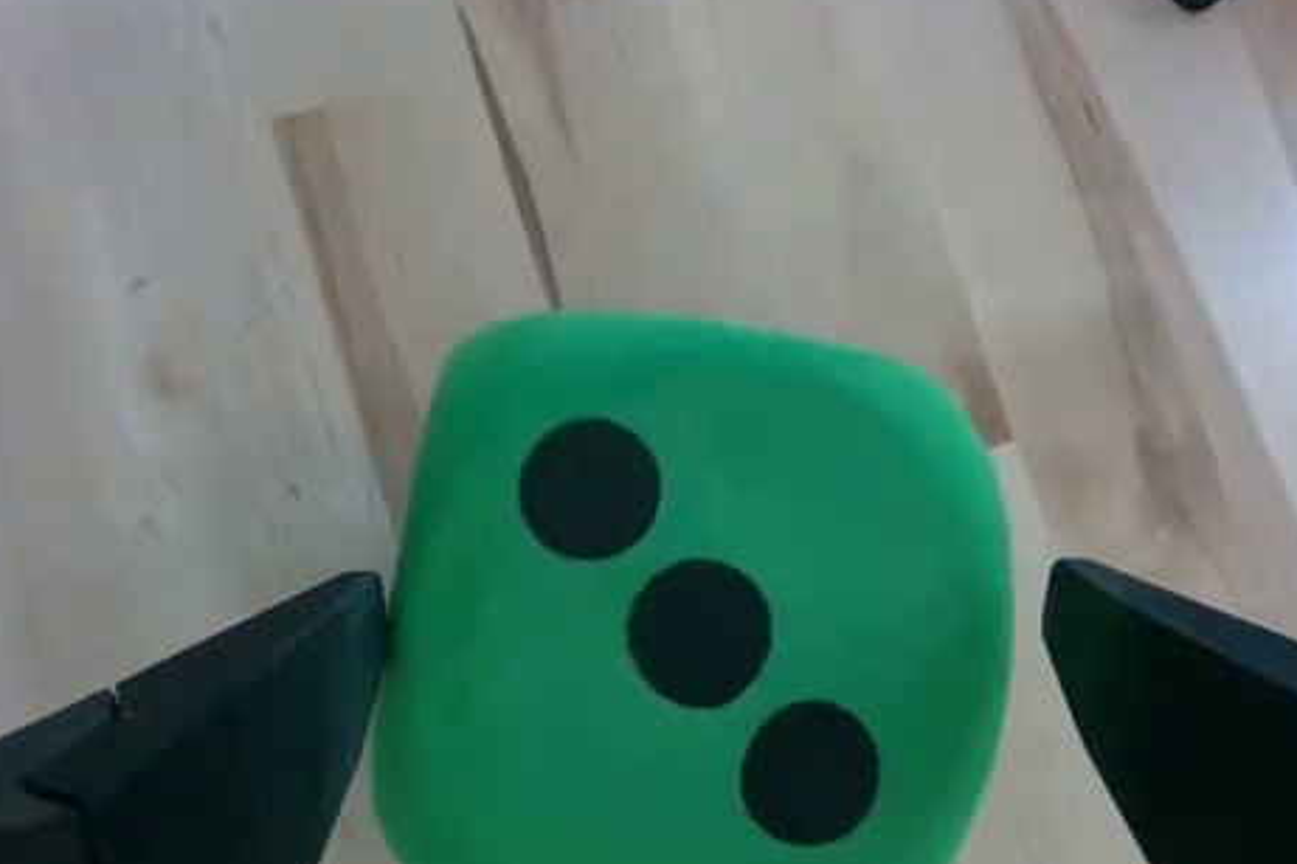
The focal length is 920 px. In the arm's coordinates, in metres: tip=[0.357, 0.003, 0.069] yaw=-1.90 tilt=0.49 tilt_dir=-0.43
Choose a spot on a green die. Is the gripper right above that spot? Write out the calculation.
Green die: at (685, 721)
Spot straight below the gripper: (738, 618)
Error right in the image ≈ -0.006 m
Error up in the image ≈ -0.013 m
Image right, in the arm's axes = (cos(yaw), sin(yaw)) = (cos(-1.90), sin(-1.90)) = (-0.323, -0.946)
Image up, in the arm's axes = (-sin(yaw), cos(yaw)) = (0.946, -0.323)
Move = error right · image right + error up · image up = -0.006 · (-0.323, -0.946) + (-0.013) · (0.946, -0.323) = (-0.010, 0.010) m
New position = tip + move = (0.357, 0.003) + (-0.010, 0.010) = (0.347, 0.013) m
Distance to move = √((-0.010)² + 0.010²) = 0.014 m
Lined up (within 0.02 m)? 0.014 < 0.02, so yes
